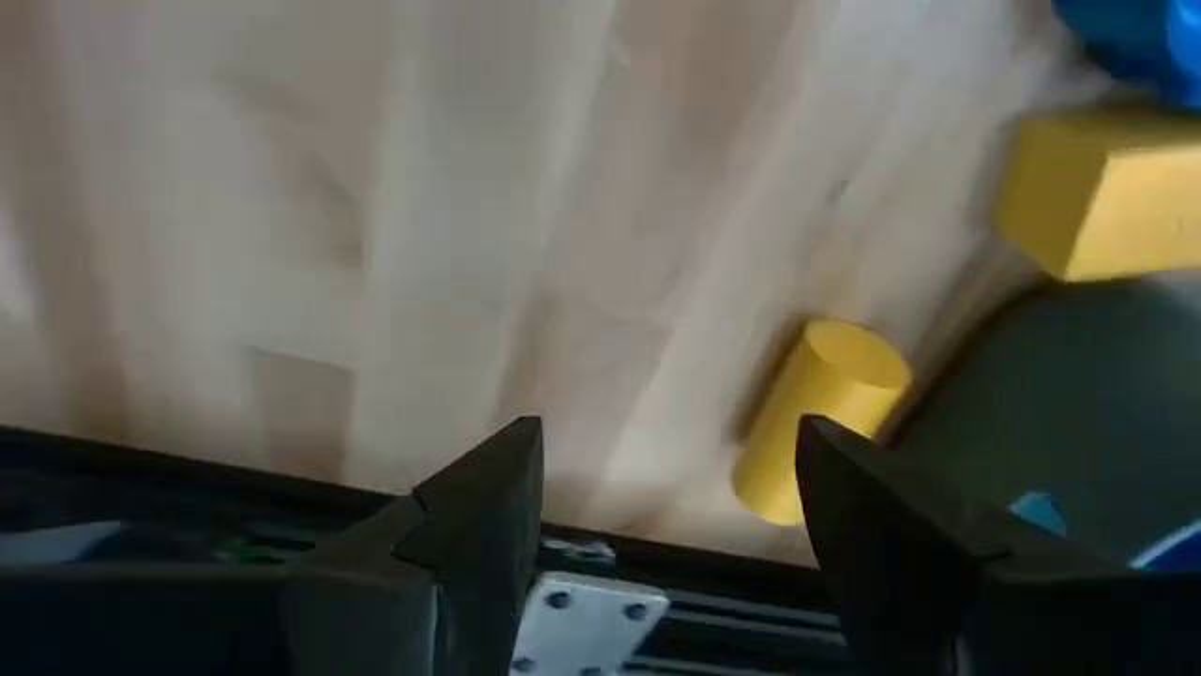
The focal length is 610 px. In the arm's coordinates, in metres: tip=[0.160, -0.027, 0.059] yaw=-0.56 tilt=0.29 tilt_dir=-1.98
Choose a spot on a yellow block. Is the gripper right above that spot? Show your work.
Yellow block: pixel (1098, 213)
Where the gripper would land: (637, 256)
Error right in the image ≈ 0.094 m
Error up in the image ≈ 0.027 m
Image right, in the arm's axes = (cos(yaw), sin(yaw)) = (cos(-0.56), sin(-0.56)) = (0.847, -0.531)
Image up, in the arm's axes = (-sin(yaw), cos(yaw)) = (0.531, 0.847)
Move = error right * image right + error up * image up = 0.094 * (0.847, -0.531) + 0.027 * (0.531, 0.847) = (0.094, -0.027) m
Goal = tip + move = (0.160, -0.027) + (0.094, -0.027) = (0.254, -0.054) m
Distance to move = sqrt(0.094^2 + (-0.027)^2) = 0.098 m
Lined up (within 0.02 m)? 0.098 >= 0.02, so no
